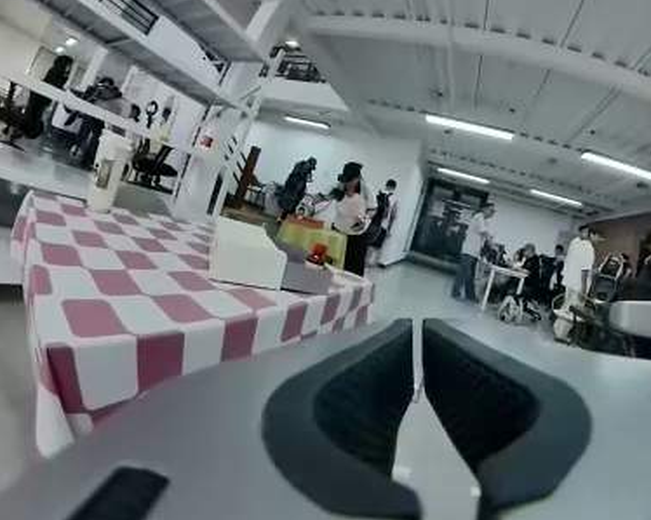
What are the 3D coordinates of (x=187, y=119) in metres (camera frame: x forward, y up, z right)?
(4.142, 2.218, -2.519)

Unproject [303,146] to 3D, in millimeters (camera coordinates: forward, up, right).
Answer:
(5526, 2412, -570)

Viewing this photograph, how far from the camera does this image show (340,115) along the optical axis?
15.477ft

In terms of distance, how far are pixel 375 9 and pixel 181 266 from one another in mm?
2779

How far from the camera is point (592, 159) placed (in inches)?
79.61

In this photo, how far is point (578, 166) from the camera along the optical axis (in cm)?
294.0

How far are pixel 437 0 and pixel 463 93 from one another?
1534 millimetres

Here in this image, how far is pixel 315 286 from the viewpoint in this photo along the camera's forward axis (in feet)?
2.091

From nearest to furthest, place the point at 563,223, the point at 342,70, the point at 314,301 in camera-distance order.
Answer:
the point at 314,301 < the point at 342,70 < the point at 563,223

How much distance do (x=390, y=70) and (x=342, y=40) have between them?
30.15 inches

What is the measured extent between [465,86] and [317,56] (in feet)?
6.430

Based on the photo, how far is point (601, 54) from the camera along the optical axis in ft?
3.055

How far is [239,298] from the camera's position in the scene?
50.5 cm

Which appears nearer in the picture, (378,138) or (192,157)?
(192,157)

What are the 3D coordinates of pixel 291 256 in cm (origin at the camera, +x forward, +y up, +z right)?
(84.8, 1.0, -10.4)

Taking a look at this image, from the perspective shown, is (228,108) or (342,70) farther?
(342,70)

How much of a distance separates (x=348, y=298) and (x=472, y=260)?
4.204 metres

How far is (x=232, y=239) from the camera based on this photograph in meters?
0.555

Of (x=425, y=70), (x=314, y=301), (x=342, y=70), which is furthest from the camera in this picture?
(x=342, y=70)

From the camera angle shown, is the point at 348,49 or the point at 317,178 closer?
the point at 348,49

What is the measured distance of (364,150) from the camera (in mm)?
4982

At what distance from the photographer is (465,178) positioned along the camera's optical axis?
4913 millimetres

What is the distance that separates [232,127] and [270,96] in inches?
139.66
